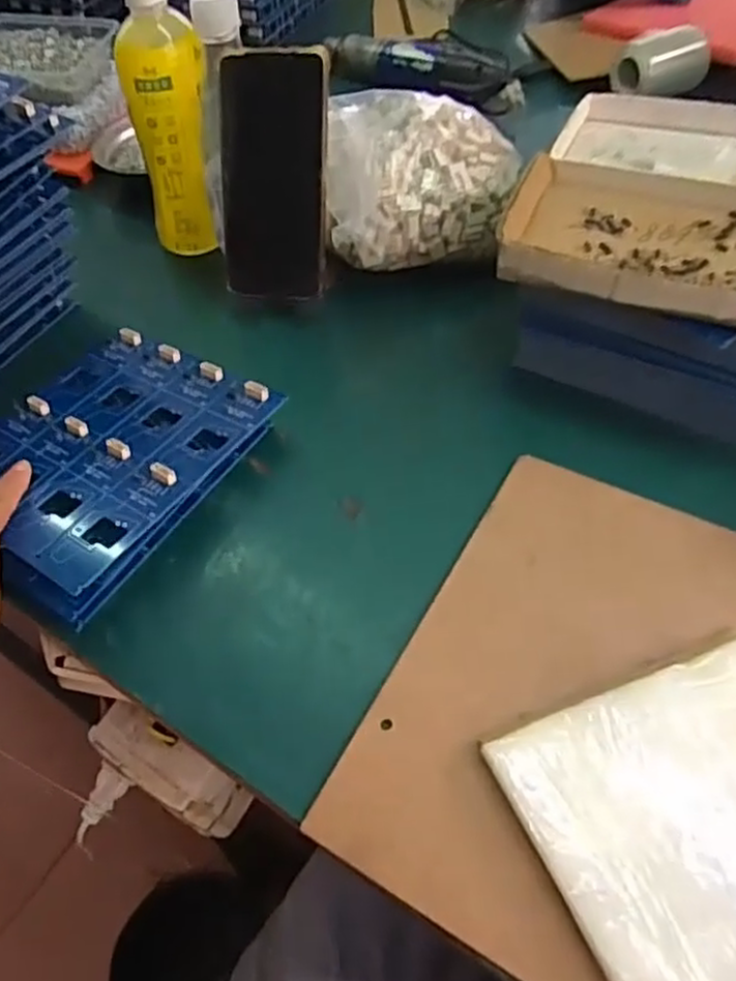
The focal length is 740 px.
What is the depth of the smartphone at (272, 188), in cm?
55.1
